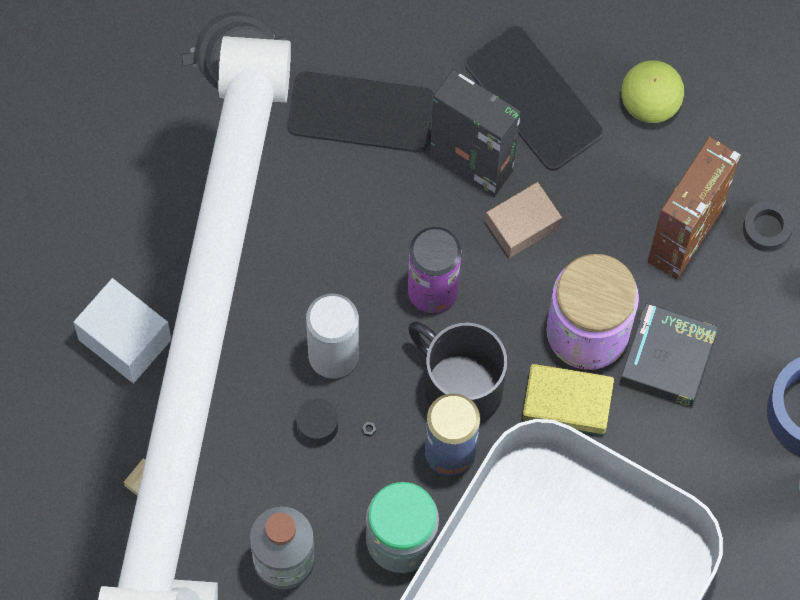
<question>The spot at column 550, row 116 — depth? [m]</question>
<answer>3.35</answer>
<question>How far back from the lens is the box near column 668, row 355? [m]</question>
<answer>3.25</answer>
<question>Give the 3D distance separating the box near column 668, row 355 and the can near column 434, row 269. [m]</question>
<answer>0.28</answer>
<question>The can near column 434, row 269 — depth? [m]</question>
<answer>3.16</answer>
<question>Could you estimate how far the spot at column 786, row 179 is from the camera? [m]</question>
<answer>3.34</answer>
<question>Camera-to-spot at column 780, row 441 range? [m]</question>
<answer>3.24</answer>
